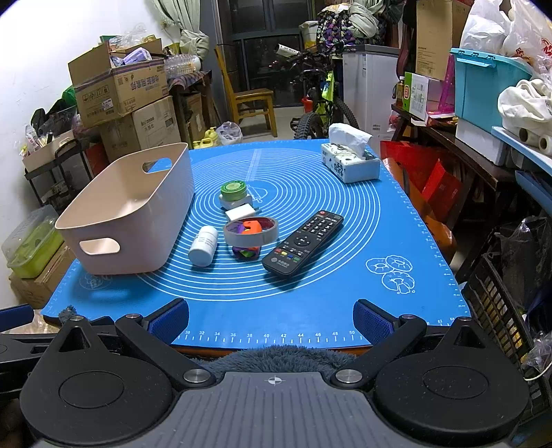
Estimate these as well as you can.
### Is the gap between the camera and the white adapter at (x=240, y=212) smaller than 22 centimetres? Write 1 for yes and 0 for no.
0

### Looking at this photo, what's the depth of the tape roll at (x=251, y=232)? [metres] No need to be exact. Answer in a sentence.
The distance between the lens and the tape roll at (x=251, y=232) is 0.40 metres.

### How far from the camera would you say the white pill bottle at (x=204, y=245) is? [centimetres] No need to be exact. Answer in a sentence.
The white pill bottle at (x=204, y=245) sits 36 centimetres from the camera.

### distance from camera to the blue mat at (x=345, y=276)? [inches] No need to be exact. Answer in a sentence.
The estimated depth of the blue mat at (x=345, y=276) from the camera is 13 inches.

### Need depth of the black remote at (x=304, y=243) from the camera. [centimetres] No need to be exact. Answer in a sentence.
In camera coordinates, the black remote at (x=304, y=243) has a depth of 36 centimetres.

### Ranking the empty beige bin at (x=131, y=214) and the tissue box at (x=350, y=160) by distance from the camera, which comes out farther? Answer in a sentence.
For the empty beige bin at (x=131, y=214) versus the tissue box at (x=350, y=160), the deeper object is the tissue box.

